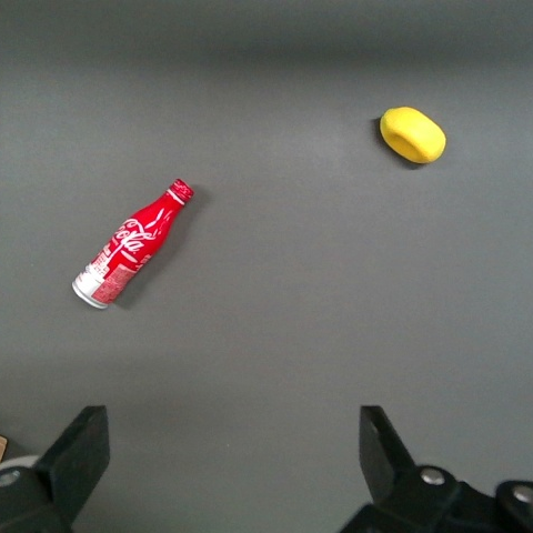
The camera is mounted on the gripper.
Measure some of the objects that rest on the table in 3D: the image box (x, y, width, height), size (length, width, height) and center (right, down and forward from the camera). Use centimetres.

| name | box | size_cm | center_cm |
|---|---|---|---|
| yellow foam object | [380, 107, 66, 56] | [8.1, 4.7, 5.9] | [17.3, -15.8, 52.8] |
| red coca-cola bottle | [72, 180, 121, 129] | [18.4, 5.0, 5.2] | [-15.9, -3.0, 53.2] |

